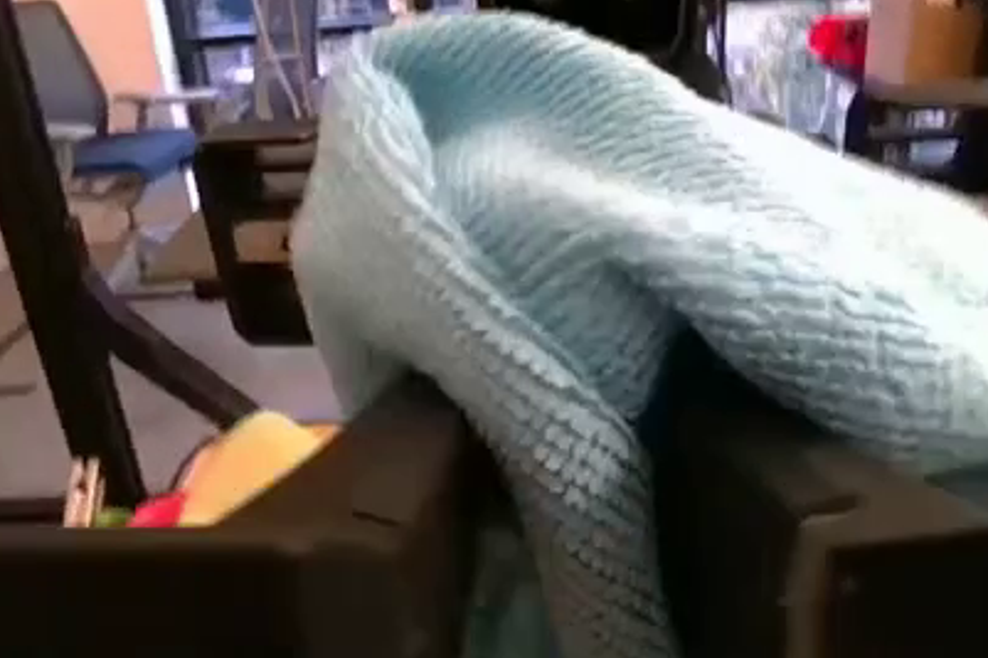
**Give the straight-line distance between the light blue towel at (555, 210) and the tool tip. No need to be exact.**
0.03 metres

